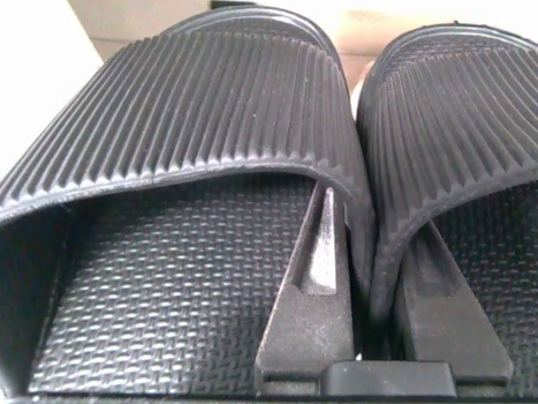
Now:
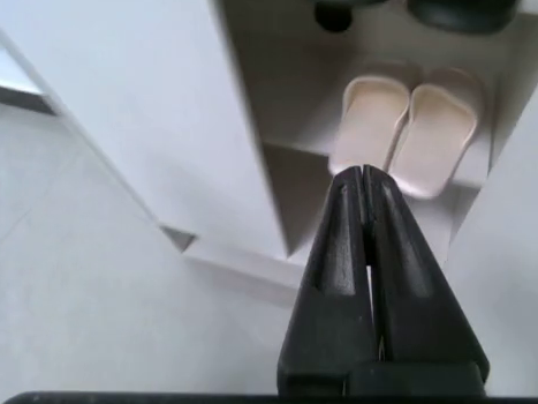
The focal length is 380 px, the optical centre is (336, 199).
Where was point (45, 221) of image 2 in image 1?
out of view
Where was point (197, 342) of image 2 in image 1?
out of view
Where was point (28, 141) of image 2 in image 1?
out of view
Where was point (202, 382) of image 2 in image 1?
out of view
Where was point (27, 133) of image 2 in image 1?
out of view
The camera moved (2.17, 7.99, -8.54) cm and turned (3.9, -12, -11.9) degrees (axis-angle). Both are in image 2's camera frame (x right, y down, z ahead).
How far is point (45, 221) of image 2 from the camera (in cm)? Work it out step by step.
In image 1: out of view, so can't triangulate
Depth by eye ~ 95.7 cm
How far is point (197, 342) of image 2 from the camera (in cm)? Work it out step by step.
In image 1: out of view, so can't triangulate
Depth by eye ~ 79.6 cm
